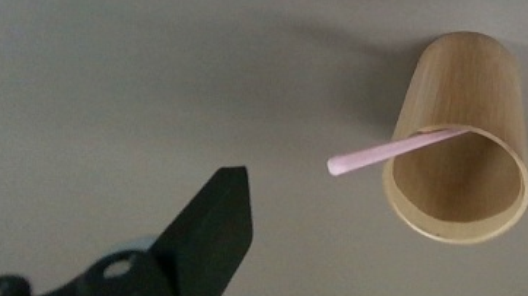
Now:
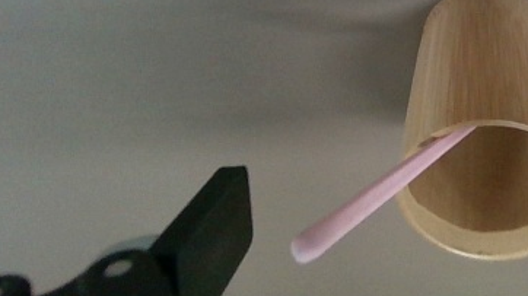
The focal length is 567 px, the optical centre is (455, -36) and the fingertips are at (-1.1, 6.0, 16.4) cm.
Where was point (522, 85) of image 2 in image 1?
[492, 108]
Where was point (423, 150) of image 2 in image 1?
[413, 136]
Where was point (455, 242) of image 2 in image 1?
[419, 223]
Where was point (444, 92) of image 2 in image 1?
[432, 101]
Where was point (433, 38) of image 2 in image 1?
[427, 66]
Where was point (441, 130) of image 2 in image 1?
[426, 127]
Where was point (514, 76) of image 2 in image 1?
[486, 101]
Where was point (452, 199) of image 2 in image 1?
[422, 192]
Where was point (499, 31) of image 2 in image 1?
[480, 67]
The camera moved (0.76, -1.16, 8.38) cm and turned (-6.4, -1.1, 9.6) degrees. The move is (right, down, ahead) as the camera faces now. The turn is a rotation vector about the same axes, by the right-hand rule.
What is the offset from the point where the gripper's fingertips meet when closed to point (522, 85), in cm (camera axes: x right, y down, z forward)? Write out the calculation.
In image 1: (492, 108)
Lens distortion: small
With the camera's turn undone = (492, 108) rotated by (6.4, 1.1, -9.6) degrees = (520, 34)
Shift in y = 34 - 85 = -51 px
Pixels from centre = 34 - (-36) = 70 px
Depth = (focal length · move down - pixels from centre · move ahead) / shift = (567 · (-1.16) - 70 · 8.38) / (-51) = (-657.72 - 586.6) / (-51) = -1244.32 / (-51) = 24.4 cm
Right of the camera = (x - centre x) · depth / focal length = (522 - 455) · 24.4 / 567 = 2.9 cm
Down from the camera = (y - centre y) · depth / focal length = (85 - (-36)) · 24.4 / 567 = 5.2 cm
Offset = (right, down, depth) - fingertips = (2.9, 5.2, 24.4) - (-1.1, 6.0, 16.4) = (4.0, -0.8, 8.0) cm
Would closing now pinch that exact spot? no
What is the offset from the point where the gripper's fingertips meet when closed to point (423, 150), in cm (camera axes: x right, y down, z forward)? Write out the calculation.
In image 1: (413, 136)
Lens distortion: small
With the camera's turn undone = (413, 136) rotated by (6.4, 1.1, -9.6) degrees = (448, 73)
Shift in y = 73 - 150 = -77 px
Pixels from centre = 73 - (-36) = 109 px
Depth = (focal length · move down - pixels from centre · move ahead) / shift = (567 · (-1.16) - 109 · 8.38) / (-77) = (-657.72 - 913.42) / (-77) = -1571.14 / (-77) = 20.4 cm
Right of the camera = (x - centre x) · depth / focal length = (423 - 455) · 20.4 / 567 = -1.2 cm
Down from the camera = (y - centre y) · depth / focal length = (150 - (-36)) · 20.4 / 567 = 6.7 cm
Offset = (right, down, depth) - fingertips = (-1.2, 6.7, 20.4) - (-1.1, 6.0, 16.4) = (-0.1, 0.7, 4.0) cm
Would closing now pinch that exact spot? no
